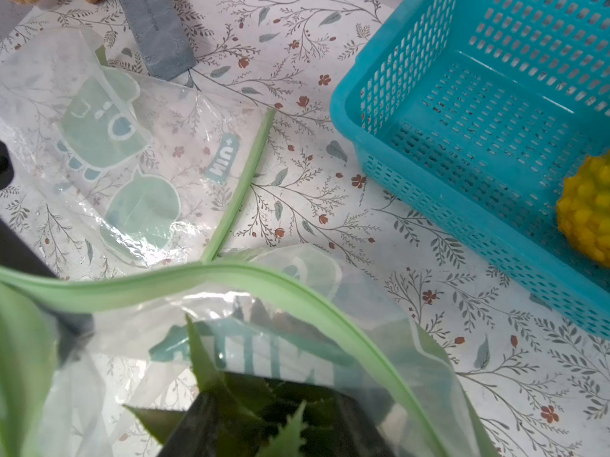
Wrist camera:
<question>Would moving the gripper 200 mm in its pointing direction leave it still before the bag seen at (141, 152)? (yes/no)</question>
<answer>Yes.</answer>
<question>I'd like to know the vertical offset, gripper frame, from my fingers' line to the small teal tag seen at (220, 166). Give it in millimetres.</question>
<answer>Up: 12 mm.</answer>
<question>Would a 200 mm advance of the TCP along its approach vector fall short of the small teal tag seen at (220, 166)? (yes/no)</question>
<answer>Yes.</answer>
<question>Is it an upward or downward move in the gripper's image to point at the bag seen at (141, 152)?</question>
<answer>Up.</answer>
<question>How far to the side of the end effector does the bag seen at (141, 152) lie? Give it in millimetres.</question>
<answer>Left: 186 mm.</answer>
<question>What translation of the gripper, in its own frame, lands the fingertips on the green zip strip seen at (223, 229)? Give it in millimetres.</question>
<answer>Left: 65 mm, down: 46 mm and forward: 254 mm.</answer>
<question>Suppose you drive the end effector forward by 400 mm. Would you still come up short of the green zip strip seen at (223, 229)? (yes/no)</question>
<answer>No.</answer>
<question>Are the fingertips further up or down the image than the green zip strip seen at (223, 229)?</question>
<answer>Down.</answer>
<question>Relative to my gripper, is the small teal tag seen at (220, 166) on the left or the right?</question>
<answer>Left.</answer>
